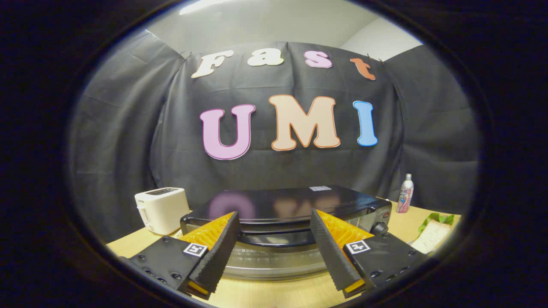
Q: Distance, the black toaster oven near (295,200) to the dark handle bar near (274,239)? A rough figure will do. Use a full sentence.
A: The segment joining the black toaster oven near (295,200) and the dark handle bar near (274,239) has a length of 12 centimetres.
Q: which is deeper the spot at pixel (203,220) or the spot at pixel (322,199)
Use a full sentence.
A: Between the spot at pixel (203,220) and the spot at pixel (322,199), the object deeper in the scene is the spot at pixel (322,199).
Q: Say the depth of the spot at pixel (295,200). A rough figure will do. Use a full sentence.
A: The camera depth at the spot at pixel (295,200) is 26 centimetres.
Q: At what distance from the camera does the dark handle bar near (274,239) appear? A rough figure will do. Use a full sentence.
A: The depth of the dark handle bar near (274,239) is 15 centimetres.
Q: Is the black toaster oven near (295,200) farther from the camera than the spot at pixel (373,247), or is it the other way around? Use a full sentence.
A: Of the black toaster oven near (295,200) and the spot at pixel (373,247), the more remote from the camera is the black toaster oven near (295,200).
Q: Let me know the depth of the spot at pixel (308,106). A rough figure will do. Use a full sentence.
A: The image puts the spot at pixel (308,106) at a depth of 68 centimetres.
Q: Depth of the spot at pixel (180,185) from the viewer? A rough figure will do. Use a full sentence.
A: The camera sees the spot at pixel (180,185) at a depth of 64 centimetres.
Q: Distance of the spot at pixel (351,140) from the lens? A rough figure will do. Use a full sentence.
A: The spot at pixel (351,140) lies at roughly 69 centimetres from the camera.
